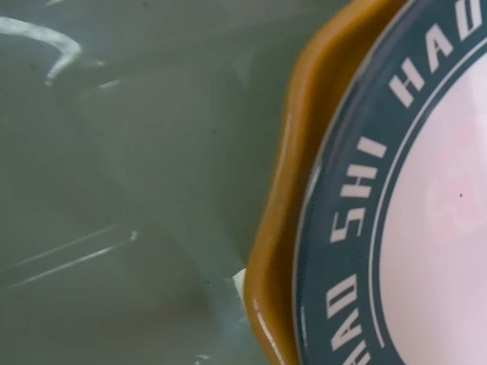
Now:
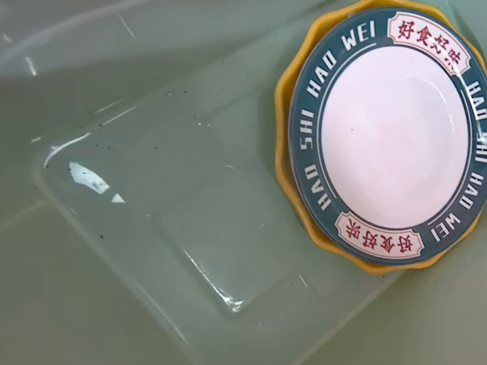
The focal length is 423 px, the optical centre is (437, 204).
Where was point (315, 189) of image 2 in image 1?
[343, 334]
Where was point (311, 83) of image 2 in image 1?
[407, 68]
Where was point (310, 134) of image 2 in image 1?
[363, 202]
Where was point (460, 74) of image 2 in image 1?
out of view
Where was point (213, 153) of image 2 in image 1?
[86, 184]
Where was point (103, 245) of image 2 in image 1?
out of view
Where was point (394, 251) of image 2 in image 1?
out of view
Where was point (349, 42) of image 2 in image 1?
out of view
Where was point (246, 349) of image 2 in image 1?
out of view
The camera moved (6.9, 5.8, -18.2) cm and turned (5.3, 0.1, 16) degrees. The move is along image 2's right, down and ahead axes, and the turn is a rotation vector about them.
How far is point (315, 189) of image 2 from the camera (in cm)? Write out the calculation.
In image 1: (343, 334)
Lens distortion: small, but non-square pixels can throw off triangulation
Estimated depth: about 28.9 cm
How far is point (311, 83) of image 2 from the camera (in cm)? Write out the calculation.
In image 1: (407, 68)
Lens distortion: small, but non-square pixels can throw off triangulation
Estimated depth: about 27.9 cm
